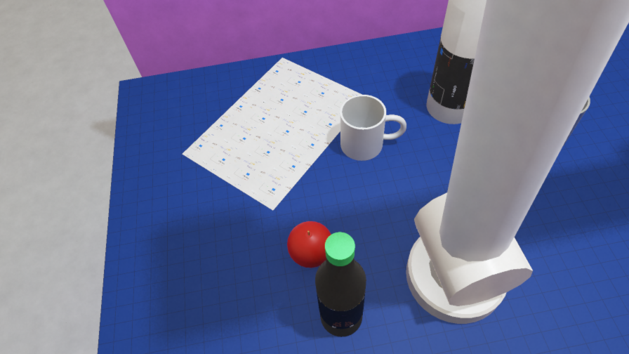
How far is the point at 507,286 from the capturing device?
57.4 cm

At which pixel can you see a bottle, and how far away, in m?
(340,286), 0.504 m

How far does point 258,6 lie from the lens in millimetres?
1051

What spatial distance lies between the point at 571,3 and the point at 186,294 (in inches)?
24.07

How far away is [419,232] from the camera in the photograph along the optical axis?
1.997ft

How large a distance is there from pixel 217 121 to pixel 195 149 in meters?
0.073

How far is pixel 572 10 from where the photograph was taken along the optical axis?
24.0cm

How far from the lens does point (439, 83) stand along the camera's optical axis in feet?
2.554

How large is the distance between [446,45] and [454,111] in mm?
133

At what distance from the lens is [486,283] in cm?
53.6

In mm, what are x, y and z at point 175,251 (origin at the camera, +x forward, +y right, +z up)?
(724, -218, -117)

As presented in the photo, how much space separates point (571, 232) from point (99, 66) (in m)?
1.830

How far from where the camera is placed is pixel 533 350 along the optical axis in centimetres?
61.4

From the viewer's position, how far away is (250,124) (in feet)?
2.822

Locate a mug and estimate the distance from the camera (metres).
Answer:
(365, 117), 0.814 metres

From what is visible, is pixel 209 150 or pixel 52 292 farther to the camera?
pixel 52 292

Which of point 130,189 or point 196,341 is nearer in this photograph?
point 196,341

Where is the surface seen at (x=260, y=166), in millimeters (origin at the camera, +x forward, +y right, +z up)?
(806, -94, 19)
